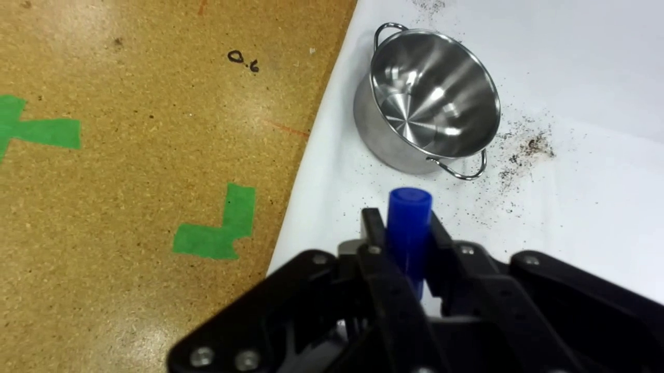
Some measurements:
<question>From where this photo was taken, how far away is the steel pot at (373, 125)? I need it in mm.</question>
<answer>313 millimetres</answer>
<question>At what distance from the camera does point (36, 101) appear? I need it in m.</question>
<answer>0.269 metres</answer>
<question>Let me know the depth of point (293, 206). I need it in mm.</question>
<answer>295 millimetres</answer>
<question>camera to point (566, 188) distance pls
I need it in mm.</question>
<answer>388 millimetres</answer>
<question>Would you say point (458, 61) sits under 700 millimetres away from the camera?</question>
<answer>yes</answer>
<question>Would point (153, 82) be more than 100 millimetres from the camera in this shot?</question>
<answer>yes</answer>
